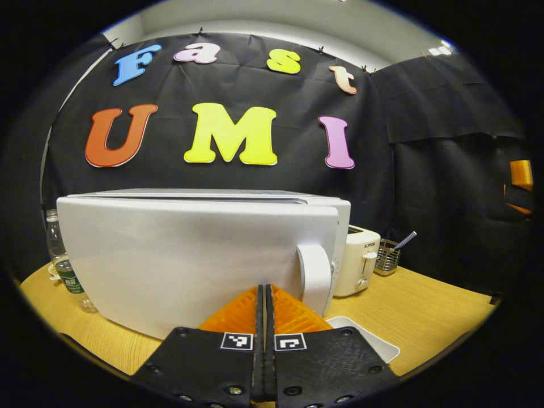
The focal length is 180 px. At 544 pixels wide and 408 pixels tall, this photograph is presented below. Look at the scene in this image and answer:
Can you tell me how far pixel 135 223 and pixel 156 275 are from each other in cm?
5.2

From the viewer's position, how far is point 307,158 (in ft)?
2.314

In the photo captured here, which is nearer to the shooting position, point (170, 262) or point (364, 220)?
point (170, 262)

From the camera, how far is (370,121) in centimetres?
82.8

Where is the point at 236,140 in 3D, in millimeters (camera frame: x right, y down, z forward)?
(-133, -273, 635)

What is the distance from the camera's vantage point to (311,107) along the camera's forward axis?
28.66 inches

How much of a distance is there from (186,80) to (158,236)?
0.812 metres

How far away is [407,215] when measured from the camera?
2.594 feet

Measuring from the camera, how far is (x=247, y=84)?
0.640 m

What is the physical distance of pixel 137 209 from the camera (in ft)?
0.382

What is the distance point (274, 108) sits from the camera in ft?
2.247

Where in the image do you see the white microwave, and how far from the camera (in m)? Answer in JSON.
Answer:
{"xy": [193, 255], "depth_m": 0.127}

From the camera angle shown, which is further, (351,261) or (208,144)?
(208,144)

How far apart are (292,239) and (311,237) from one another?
0.060ft

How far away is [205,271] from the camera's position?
129 mm

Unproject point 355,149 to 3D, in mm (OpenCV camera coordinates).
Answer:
(409, -302, 787)

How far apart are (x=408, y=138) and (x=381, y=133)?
0.554ft

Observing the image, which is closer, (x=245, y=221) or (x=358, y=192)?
(x=245, y=221)
